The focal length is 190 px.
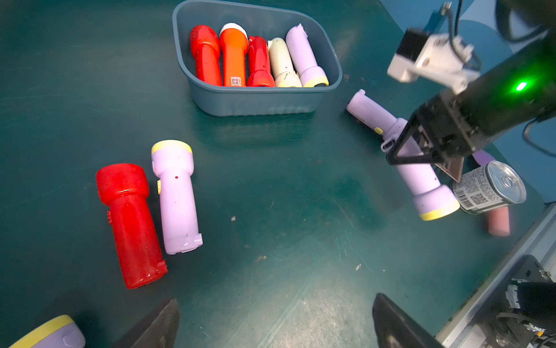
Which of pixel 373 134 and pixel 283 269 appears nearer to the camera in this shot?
pixel 283 269

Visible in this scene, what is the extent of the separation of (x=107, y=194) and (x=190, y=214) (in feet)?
0.26

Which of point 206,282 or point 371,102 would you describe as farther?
point 371,102

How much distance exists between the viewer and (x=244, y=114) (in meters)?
0.29

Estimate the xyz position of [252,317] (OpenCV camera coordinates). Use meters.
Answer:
(-0.026, 0.144, 0.220)

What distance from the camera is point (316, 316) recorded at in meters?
0.24

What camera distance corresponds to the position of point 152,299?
20.4 cm

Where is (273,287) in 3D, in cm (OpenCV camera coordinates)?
(-0.2, 12.0, 23.6)

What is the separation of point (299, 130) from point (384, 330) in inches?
10.98

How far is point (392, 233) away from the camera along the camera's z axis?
30.3 centimetres

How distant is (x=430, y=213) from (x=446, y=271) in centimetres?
11.4

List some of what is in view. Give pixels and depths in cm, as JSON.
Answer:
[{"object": "pink cylinder", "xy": [500, 222], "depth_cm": 33.3}, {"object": "red flashlight", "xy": [129, 222], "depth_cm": 19.0}, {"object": "lilac flashlight", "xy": [427, 193], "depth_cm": 26.9}, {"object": "tin can", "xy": [487, 186], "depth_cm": 30.8}]

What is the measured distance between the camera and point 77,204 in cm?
21.5

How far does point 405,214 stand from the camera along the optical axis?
0.32 metres

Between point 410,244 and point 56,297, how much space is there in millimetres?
440

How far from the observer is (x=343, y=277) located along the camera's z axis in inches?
10.29

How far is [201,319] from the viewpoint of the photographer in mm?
208

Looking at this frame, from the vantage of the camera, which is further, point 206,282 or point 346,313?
point 346,313
